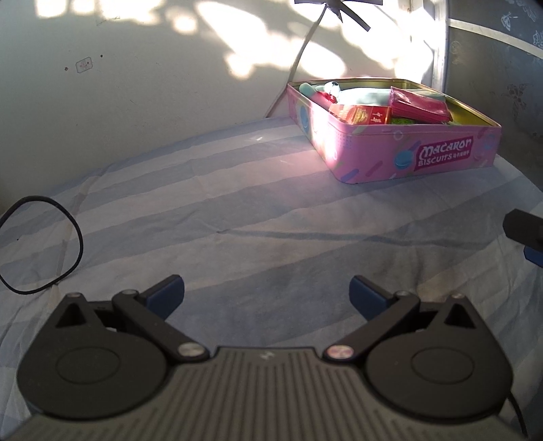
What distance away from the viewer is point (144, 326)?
69mm

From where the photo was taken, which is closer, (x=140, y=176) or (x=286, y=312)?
(x=286, y=312)

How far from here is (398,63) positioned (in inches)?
19.46

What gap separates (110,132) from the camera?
1.347 feet

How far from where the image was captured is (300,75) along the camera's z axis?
46.4cm

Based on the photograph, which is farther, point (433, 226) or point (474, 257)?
point (433, 226)

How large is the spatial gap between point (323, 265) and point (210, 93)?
1.300 feet

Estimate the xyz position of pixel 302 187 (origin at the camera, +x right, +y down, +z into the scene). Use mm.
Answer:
(42, -35, 283)

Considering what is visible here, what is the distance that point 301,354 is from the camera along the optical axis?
0.059 meters

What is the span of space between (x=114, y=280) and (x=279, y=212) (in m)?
0.180

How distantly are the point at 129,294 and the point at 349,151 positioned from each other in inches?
9.58

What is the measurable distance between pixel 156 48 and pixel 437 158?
481mm

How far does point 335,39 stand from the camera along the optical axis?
1.400 ft

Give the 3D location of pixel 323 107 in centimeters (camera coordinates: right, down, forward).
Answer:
(10.2, -19.3, 40.1)

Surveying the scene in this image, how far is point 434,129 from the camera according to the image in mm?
235

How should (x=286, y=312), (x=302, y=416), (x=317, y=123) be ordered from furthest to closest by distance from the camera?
(x=317, y=123)
(x=286, y=312)
(x=302, y=416)

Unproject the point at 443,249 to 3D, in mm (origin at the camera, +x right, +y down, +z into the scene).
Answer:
(167, 29, 194)

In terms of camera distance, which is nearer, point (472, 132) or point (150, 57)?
point (472, 132)

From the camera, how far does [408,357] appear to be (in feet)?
0.170

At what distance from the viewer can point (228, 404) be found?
42 millimetres

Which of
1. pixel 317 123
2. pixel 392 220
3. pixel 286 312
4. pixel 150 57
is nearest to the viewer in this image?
pixel 286 312

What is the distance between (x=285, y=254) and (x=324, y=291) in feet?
0.159

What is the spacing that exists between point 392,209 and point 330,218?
0.069 m
